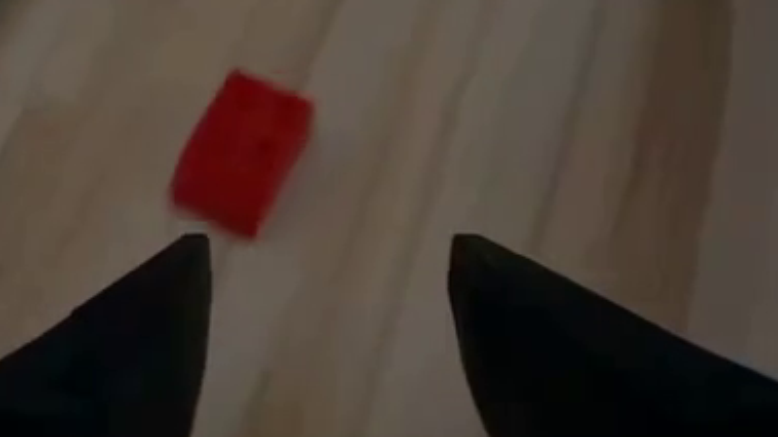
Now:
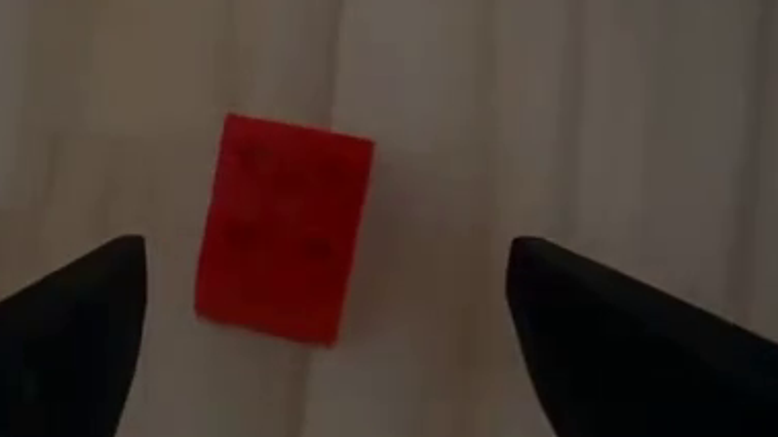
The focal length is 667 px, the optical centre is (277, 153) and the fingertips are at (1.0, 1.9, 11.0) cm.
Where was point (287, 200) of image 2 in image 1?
[253, 128]
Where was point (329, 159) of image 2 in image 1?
[287, 108]
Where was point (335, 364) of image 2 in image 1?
[255, 252]
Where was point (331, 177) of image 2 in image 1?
[286, 119]
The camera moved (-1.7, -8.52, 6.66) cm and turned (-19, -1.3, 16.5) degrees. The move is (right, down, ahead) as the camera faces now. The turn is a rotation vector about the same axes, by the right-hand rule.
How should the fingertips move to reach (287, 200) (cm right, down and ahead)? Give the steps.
In image 1: (253, 128)
Lens distortion: small
Corrected for the turn = (253, 128) rotated by (19, 1.3, -16.5) degrees = (227, -95)
Parallax in y = -95 − 200 = -295 px
Pixels from centre = -95 − 153 = -248 px
Depth = (focal length × move down − pixels from centre × move ahead) / parallax = (667 × (-8.52) − (-248) × 6.66) / (-295) = (-5682.84 − (-1651.68)) / (-295) = -4031.16 / (-295) = 13.7 cm
Right of the camera = (x − centre x) × depth / focal length = (287 − 277) × 13.7 / 667 = 0.2 cm
Down from the camera = (y − centre y) × depth / focal length = (200 − 153) × 13.7 / 667 = 1.0 cm
From the fingertips = (right, down, depth) − fingertips = (0.2, 1.0, 13.7) − (1.0, 1.9, 11.0) = (-0.8, -0.9, 2.7) cm
Would closing now pinch that exact spot? no
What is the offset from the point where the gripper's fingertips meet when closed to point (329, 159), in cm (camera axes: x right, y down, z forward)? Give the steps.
In image 1: (287, 108)
Lens distortion: small
Corrected for the turn = (287, 108) rotated by (19, 1.3, -16.5) degrees = (256, -128)
Parallax in y = -128 − 159 = -287 px
Pixels from centre = -128 − 153 = -281 px
Depth = (focal length × move down − pixels from centre × move ahead) / parallax = (667 × (-8.52) − (-281) × 6.66) / (-287) = (-5682.84 − (-1871.46)) / (-287) = -3811.38 / (-287) = 13.3 cm
Right of the camera = (x − centre x) × depth / focal length = (329 − 277) × 13.3 / 667 = 1.0 cm
Down from the camera = (y − centre y) × depth / focal length = (159 − 153) × 13.3 / 667 = 0.1 cm
From the fingertips = (right, down, depth) − fingertips = (1.0, 0.1, 13.3) − (1.0, 1.9, 11.0) = (0.0, -1.8, 2.3) cm
Would closing now pinch that exact spot? no
